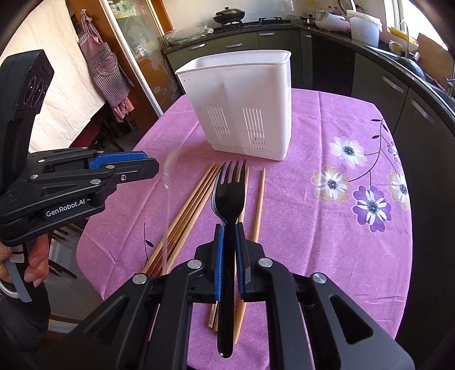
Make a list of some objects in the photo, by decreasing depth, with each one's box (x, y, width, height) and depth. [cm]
1. wooden chopstick: [151, 166, 69, 112], 24.7 cm
2. wooden chopstick: [142, 163, 74, 113], 21.3 cm
3. white plastic container: [175, 50, 116, 111], 19.4 cm
4. wooden chopstick: [208, 167, 41, 164], 16.1 cm
5. wooden chopstick: [234, 168, 32, 176], 15.8 cm

